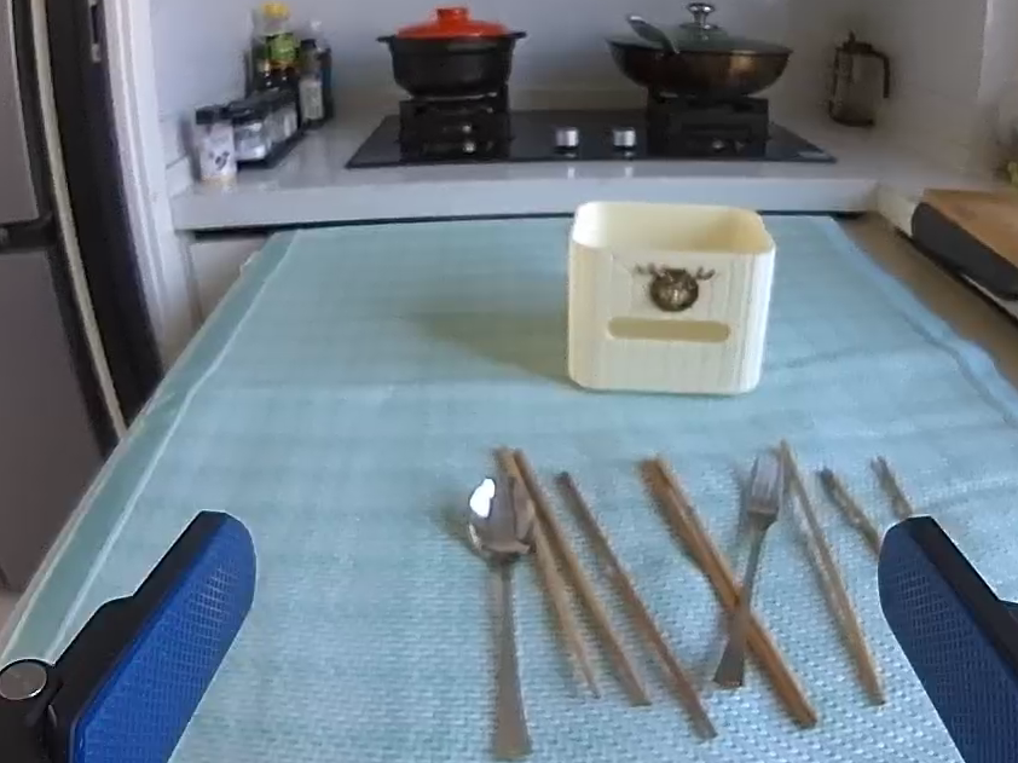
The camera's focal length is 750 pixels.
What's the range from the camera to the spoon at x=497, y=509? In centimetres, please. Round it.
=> Approximately 45 centimetres.
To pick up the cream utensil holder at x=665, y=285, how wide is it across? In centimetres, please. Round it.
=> Approximately 15 centimetres.
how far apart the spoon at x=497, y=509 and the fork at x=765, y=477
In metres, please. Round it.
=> Approximately 0.18 metres.
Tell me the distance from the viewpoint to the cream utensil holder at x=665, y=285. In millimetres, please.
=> Approximately 558 millimetres.
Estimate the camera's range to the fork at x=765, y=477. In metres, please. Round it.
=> Approximately 0.49 metres.
